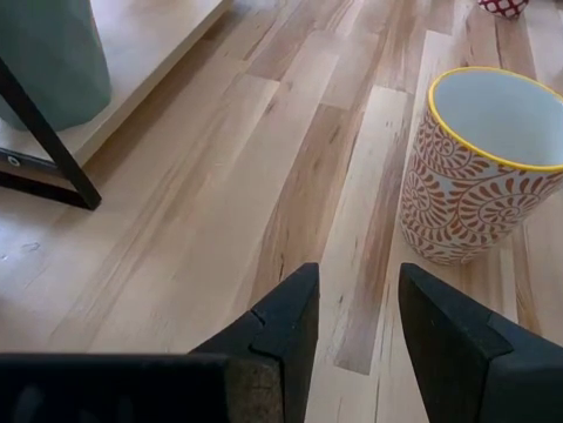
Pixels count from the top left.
Q1. If the teal mug at (x=39, y=31) and the orange-patterned mug at (x=506, y=141) swapped places, would the teal mug at (x=39, y=31) end up farther left in the picture?
A1. No.

Q2. Using top-left origin pixel coordinates, which of the orange-patterned mug at (x=506, y=141) or the teal mug at (x=39, y=31) has the minimum vertical coordinate?
A2. The teal mug.

Q3. If a person has spotted the teal mug at (x=39, y=31), is looking leftward in the picture the right advice for finding the orange-patterned mug at (x=506, y=141)?
A3. No.

